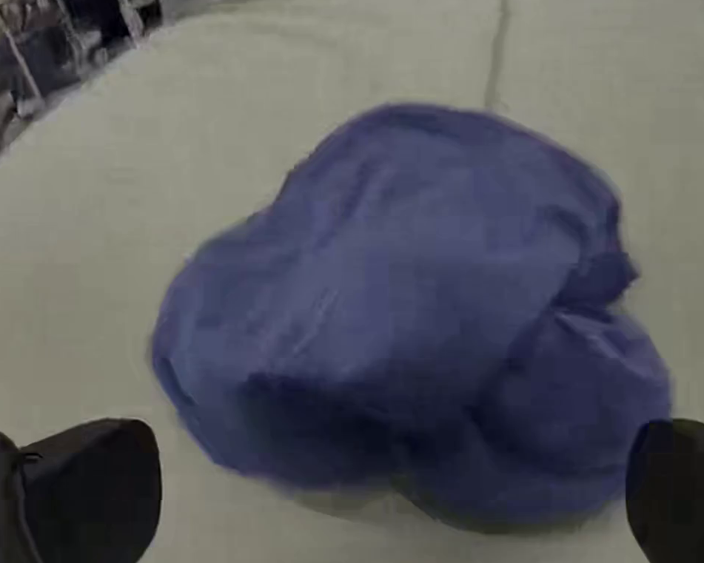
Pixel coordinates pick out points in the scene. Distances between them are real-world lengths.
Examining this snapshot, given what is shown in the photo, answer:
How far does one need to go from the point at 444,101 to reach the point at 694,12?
614mm

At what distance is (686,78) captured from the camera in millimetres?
340

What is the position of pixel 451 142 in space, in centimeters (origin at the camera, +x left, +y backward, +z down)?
(-5.5, -21.9, -7.6)

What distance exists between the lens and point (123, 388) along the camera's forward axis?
0.773 feet

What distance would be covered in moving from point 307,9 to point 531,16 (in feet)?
1.244

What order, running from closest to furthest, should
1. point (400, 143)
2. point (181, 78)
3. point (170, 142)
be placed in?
1. point (400, 143)
2. point (170, 142)
3. point (181, 78)

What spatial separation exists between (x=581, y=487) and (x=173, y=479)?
19.1 centimetres

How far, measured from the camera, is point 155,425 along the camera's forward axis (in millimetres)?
217

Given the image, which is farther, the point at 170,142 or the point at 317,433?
the point at 170,142

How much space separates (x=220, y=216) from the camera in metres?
0.315

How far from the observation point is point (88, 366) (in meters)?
0.249

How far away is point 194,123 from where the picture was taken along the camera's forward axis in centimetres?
41.7

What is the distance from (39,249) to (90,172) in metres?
0.114

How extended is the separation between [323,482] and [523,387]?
94 millimetres

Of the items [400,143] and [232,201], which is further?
[232,201]

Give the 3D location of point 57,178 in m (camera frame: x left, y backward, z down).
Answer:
(0.352, -0.414, -0.107)

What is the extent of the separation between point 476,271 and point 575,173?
0.323 ft

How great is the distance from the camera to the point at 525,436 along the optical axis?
14.4cm

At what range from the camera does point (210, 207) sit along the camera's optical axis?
32.3 cm

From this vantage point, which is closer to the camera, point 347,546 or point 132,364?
point 347,546

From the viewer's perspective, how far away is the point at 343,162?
22.7 cm

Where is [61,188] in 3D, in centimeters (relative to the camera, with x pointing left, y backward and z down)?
(33.0, -39.7, -9.1)

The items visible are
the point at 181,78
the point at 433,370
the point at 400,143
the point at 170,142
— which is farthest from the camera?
the point at 181,78
